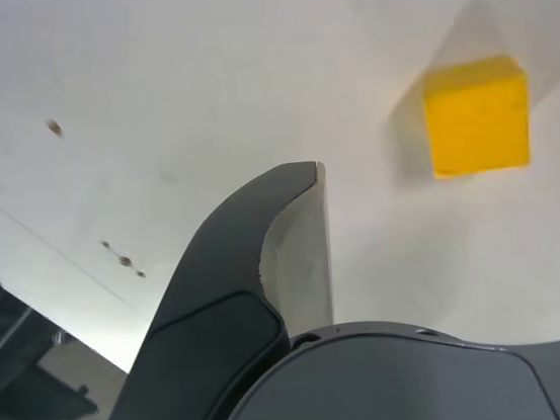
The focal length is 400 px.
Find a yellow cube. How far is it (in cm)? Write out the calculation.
Position in the image: (478, 99)
Edge pixels: (428, 123), (528, 108)
Apparent size = sqrt((528 - 428)^2 + (123 - 108)^2) = 101 px
Physical size ≈ 3.9 cm
Depth = focal length * physical size / apparent size = 400 * 3.9 / 101 = 15.4 cm
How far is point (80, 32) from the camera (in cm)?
22.3
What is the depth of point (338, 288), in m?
0.289
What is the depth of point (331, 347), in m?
0.060
